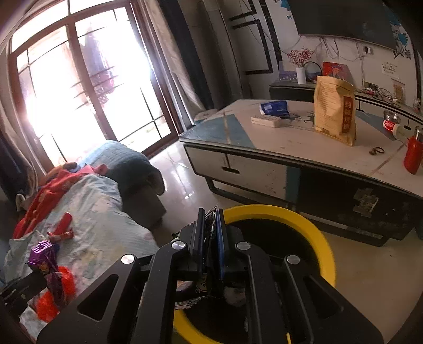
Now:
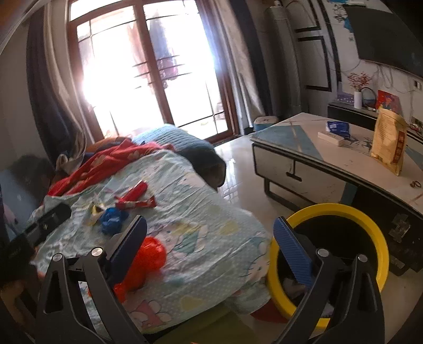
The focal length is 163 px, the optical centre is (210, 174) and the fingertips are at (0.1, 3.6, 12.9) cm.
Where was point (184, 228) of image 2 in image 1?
[89, 255]
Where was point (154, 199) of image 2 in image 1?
[73, 229]
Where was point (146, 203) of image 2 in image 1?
[67, 234]
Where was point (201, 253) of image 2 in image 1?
[95, 278]
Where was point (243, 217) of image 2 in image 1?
[131, 240]
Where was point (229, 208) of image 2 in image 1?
[121, 231]
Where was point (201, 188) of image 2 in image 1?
[104, 213]
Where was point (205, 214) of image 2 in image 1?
[102, 240]
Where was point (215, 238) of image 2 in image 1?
[105, 264]
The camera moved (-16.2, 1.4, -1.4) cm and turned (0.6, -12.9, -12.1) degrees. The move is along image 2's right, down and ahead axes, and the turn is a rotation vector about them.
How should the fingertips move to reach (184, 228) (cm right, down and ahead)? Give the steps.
In image 1: (89, 255)
Lens distortion: too large to triangulate
Estimated depth ≈ 28.3 cm
Right of the camera ≈ -4.7 cm
Down from the camera ≈ 9.9 cm
From the fingertips = (right, down, depth) − fingertips = (-4.7, 9.9, 28.3) − (0.1, 3.6, 12.9) = (-4.8, 6.3, 15.4) cm
If I closed now, would that point be between the fingertips? no
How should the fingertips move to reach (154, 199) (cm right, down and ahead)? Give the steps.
In image 1: (73, 229)
Lens distortion: too large to triangulate
Estimated depth ≈ 35.3 cm
Right of the camera ≈ -12.8 cm
Down from the camera ≈ 5.8 cm
From the fingertips = (right, down, depth) − fingertips = (-12.8, 5.8, 35.3) − (0.1, 3.6, 12.9) = (-12.9, 2.2, 22.4) cm
If I closed now, would that point be between the fingertips? no
